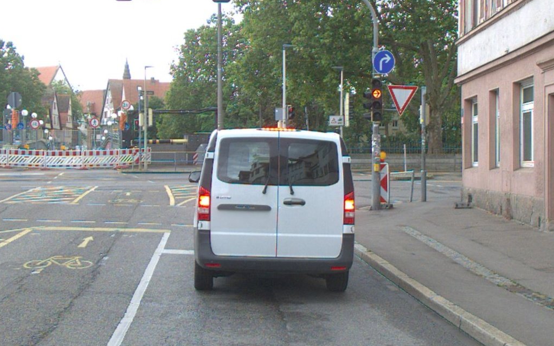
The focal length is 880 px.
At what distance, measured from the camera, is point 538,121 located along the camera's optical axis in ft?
57.6

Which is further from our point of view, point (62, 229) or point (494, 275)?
point (62, 229)

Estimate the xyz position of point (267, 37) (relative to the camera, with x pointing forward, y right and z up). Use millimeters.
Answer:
(50715, -559, 7502)

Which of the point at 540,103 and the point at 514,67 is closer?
the point at 540,103

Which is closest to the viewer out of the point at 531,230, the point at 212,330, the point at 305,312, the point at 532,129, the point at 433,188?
the point at 212,330

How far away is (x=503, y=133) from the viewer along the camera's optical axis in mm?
20390

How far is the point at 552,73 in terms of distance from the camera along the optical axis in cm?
1660

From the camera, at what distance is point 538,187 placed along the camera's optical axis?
17596 millimetres

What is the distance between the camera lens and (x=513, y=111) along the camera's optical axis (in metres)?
19.5

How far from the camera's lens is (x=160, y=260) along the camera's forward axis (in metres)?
13.3

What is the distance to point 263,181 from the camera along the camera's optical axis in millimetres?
9671

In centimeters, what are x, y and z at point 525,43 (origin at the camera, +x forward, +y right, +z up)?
(1846, 525, 262)

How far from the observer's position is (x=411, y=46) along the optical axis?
57.0 metres

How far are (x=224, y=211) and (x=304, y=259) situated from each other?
1.02 m

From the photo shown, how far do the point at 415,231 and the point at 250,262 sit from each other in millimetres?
8612

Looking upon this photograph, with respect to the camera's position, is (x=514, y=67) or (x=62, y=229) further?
(x=514, y=67)

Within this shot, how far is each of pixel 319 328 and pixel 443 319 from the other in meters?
1.55

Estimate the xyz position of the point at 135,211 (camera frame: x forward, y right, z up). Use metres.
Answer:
(21.75, -3.51, -0.93)

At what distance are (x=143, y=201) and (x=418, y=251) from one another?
12.7 m

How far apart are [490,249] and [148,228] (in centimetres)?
697

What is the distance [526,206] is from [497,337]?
37.4 feet

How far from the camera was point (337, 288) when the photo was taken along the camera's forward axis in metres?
10.5

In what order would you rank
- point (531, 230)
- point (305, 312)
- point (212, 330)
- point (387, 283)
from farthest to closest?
point (531, 230) → point (387, 283) → point (305, 312) → point (212, 330)
